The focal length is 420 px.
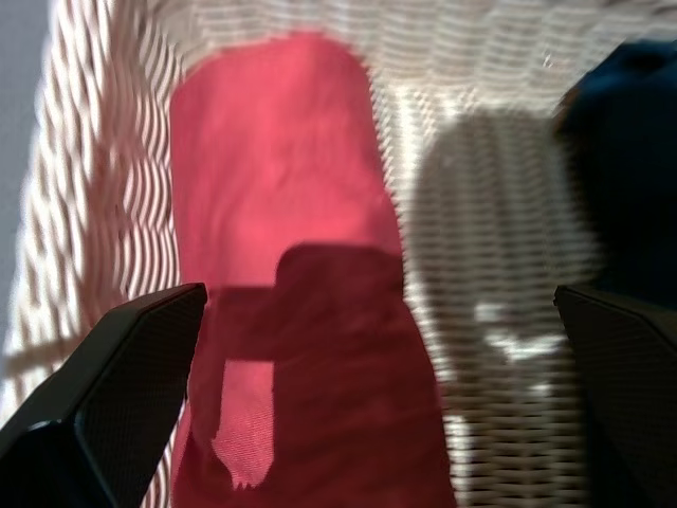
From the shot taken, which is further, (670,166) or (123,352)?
(670,166)

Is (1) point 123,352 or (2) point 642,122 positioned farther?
(2) point 642,122

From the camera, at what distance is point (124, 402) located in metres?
0.072

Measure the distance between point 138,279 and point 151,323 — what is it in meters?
0.091

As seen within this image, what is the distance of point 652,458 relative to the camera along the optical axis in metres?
0.081

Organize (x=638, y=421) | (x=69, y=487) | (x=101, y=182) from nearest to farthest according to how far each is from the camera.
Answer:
(x=69, y=487)
(x=638, y=421)
(x=101, y=182)

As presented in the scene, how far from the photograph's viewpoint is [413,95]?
8.26 inches

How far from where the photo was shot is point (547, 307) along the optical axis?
7.41 inches

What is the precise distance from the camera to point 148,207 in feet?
0.575

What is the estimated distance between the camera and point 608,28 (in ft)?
0.567

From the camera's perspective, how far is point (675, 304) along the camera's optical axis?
0.150 m

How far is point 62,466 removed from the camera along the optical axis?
6.0 centimetres

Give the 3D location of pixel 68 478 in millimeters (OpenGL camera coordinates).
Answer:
(-40, -33, -61)

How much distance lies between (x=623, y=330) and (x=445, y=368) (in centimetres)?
9.9

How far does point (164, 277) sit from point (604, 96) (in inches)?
8.12

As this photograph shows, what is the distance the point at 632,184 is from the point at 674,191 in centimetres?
1.5

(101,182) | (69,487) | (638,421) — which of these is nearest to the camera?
(69,487)

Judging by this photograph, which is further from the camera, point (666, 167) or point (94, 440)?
point (666, 167)

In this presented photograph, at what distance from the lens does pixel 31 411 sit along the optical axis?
0.198ft

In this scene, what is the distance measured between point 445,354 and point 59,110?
172mm

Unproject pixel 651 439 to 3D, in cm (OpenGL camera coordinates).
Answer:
(6.3, -3.6, -8.2)

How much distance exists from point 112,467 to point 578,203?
0.694 ft

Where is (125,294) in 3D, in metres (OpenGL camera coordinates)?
(-0.079, -0.014, -0.156)
